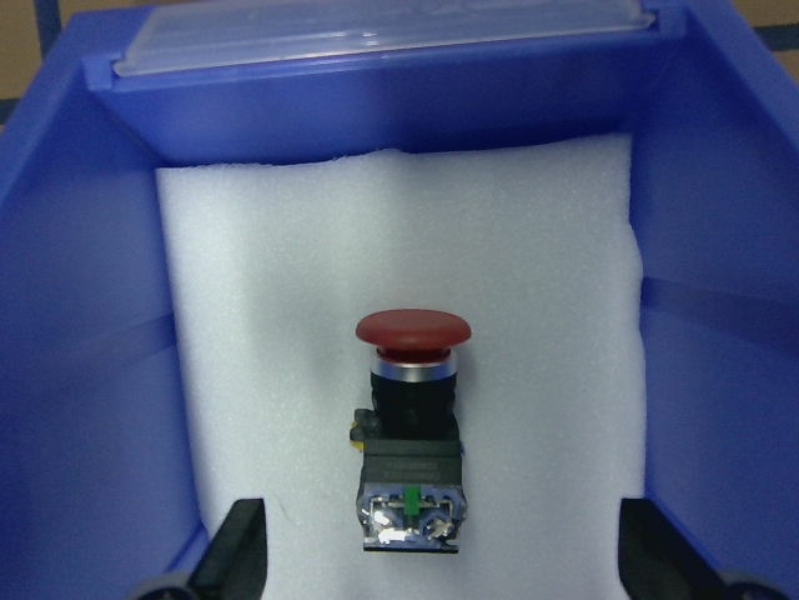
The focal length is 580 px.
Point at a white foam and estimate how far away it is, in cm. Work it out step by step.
Pixel: (514, 240)
Edges: (188, 396), (642, 365)
Span in the image = √((642 − 188)² + (396 − 365)²) = 455 px
Actual span ≈ 17.0 cm
Depth = focal length × actual span / span in the image = 580 × 17.0 / 455 = 21.7 cm
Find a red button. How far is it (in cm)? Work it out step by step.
Pixel: (406, 334)
Edges: (357, 335), (470, 335)
Span in the image = 470 − 357 = 113 px
Actual span ≈ 3.6 cm
Depth = focal length × actual span / span in the image = 580 × 3.6 / 113 = 18.5 cm
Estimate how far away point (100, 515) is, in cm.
16.2
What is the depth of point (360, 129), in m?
0.20
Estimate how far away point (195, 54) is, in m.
0.17
